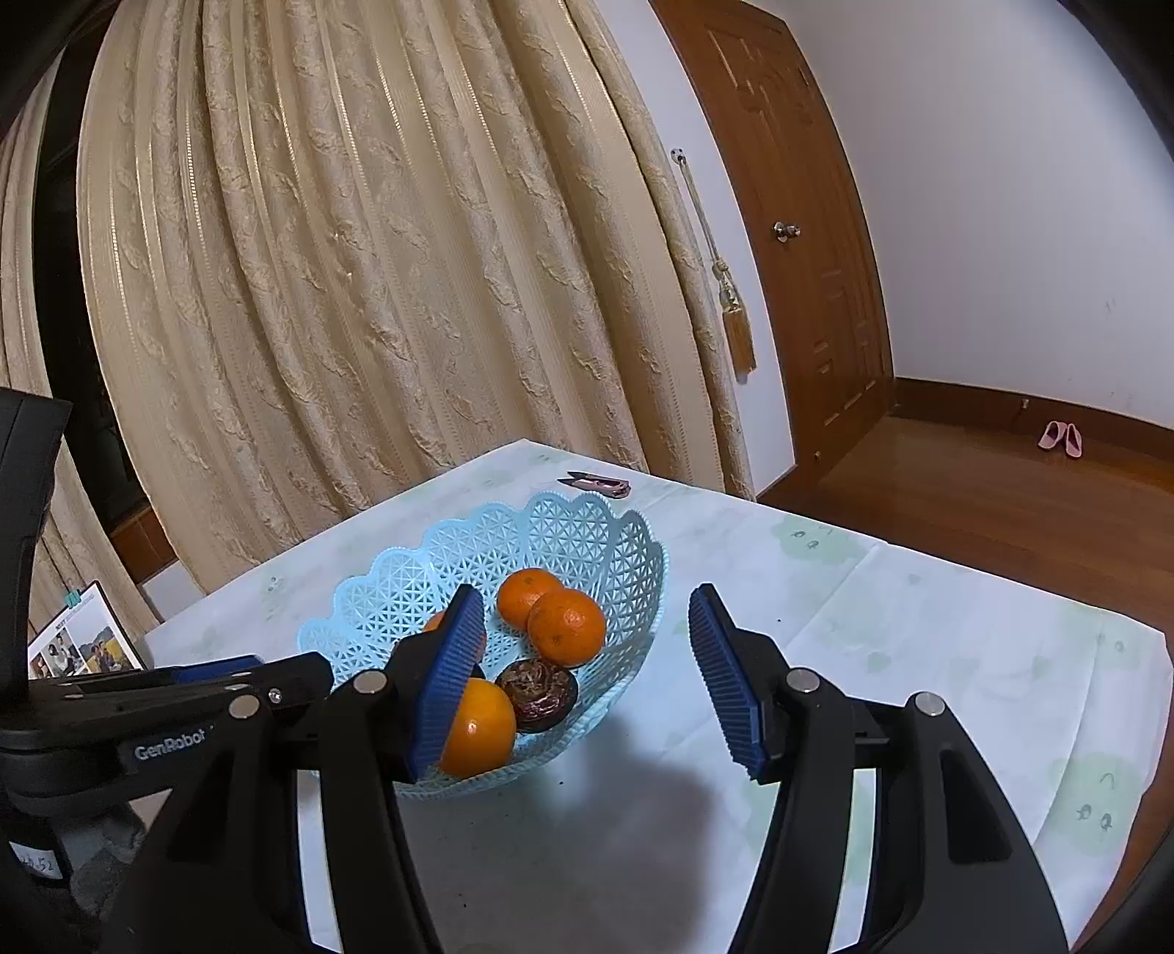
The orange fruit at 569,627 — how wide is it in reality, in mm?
The orange fruit at 569,627 measures 38 mm across.
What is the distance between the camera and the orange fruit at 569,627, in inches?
The camera is separated from the orange fruit at 569,627 by 8.0 in.
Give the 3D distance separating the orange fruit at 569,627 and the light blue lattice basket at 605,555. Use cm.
The orange fruit at 569,627 and the light blue lattice basket at 605,555 sit about 5.8 cm from each other.
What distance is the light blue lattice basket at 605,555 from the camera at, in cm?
Seen from the camera, the light blue lattice basket at 605,555 lies at a depth of 25.2 cm.
